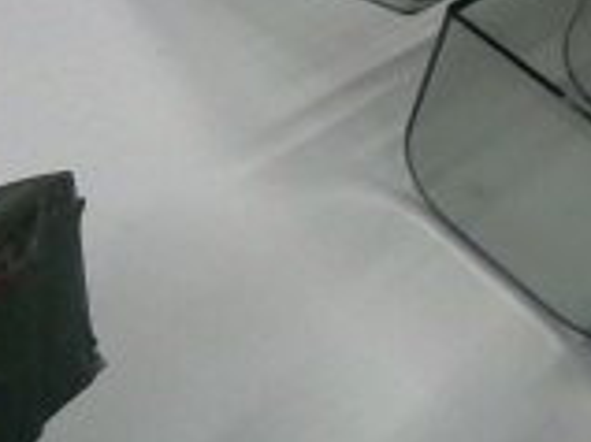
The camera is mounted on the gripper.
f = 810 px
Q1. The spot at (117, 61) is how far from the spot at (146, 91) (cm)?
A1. 1.1 cm.

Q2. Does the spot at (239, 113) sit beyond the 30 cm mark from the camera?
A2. Nope.

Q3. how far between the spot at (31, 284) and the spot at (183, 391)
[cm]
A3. 5.7 cm.

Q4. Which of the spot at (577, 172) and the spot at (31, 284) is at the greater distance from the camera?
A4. The spot at (577, 172).

